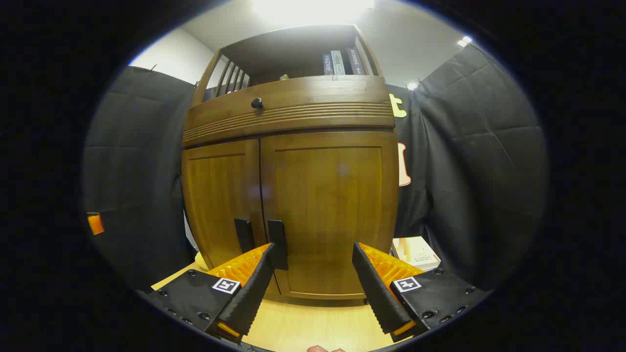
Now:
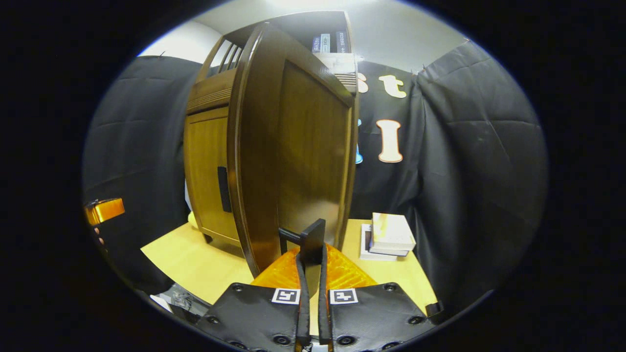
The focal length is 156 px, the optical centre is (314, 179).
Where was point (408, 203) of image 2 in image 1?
[419, 222]
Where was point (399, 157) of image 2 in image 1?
[408, 180]
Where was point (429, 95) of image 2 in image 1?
[428, 111]
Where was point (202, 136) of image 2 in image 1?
[206, 176]
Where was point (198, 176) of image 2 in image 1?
[205, 223]
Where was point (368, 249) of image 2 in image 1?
hidden
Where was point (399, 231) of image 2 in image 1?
[422, 252]
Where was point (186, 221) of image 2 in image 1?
[191, 261]
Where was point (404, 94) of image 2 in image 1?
[404, 112]
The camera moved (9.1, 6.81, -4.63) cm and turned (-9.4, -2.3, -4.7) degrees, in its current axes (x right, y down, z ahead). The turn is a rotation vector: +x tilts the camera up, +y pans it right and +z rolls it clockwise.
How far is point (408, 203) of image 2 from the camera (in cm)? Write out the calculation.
Match in image 1: (419, 222)
Lens distortion: too large to triangulate
Depth by eye ~ 96.7 cm
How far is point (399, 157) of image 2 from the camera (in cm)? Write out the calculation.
Match in image 1: (408, 180)
Lens distortion: too large to triangulate
Depth by eye ~ 91.0 cm
